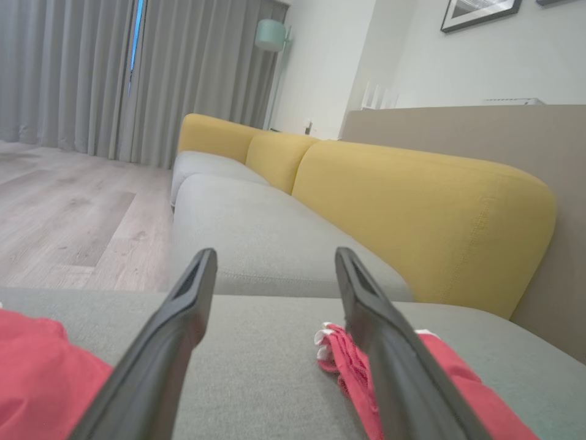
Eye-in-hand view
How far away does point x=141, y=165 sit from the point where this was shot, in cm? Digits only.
320.9
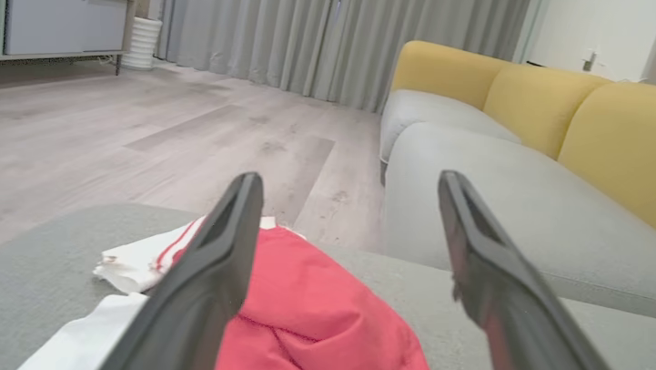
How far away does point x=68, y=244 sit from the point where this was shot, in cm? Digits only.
40.2
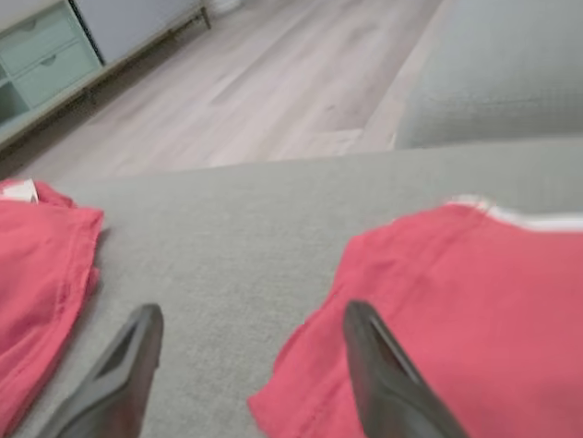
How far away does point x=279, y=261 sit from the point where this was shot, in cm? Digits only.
25.2
